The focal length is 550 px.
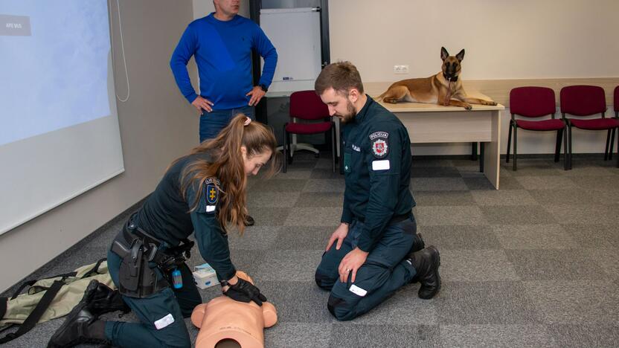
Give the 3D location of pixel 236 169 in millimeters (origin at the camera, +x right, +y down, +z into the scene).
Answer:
(-275, -15, 2055)

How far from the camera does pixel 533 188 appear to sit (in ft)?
14.9

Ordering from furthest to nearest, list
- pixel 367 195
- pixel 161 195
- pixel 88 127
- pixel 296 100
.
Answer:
pixel 296 100 > pixel 88 127 > pixel 367 195 > pixel 161 195

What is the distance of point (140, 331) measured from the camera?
85.0 inches

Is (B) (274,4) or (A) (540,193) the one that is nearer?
(A) (540,193)

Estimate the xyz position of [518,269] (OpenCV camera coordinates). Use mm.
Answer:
(1120, 511, 2922)

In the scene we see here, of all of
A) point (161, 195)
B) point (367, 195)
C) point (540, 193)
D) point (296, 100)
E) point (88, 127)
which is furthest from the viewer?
point (296, 100)

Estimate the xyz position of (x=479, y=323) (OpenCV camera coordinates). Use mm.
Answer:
(737, 650, 2369)

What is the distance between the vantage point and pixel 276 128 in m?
6.57

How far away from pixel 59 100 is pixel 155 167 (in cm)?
150

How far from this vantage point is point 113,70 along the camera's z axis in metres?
3.87

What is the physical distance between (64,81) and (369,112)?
1891 millimetres

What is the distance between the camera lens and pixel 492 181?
4680 millimetres

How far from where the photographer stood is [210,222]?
6.65 ft

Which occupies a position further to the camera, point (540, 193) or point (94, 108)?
point (540, 193)

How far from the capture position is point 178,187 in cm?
211

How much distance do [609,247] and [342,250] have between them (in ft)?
5.36

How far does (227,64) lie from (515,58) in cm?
322

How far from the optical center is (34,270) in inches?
121

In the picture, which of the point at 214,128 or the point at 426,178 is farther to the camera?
the point at 426,178

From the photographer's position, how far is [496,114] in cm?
459

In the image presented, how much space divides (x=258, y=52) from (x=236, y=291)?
223 centimetres

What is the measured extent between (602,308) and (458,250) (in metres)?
0.90
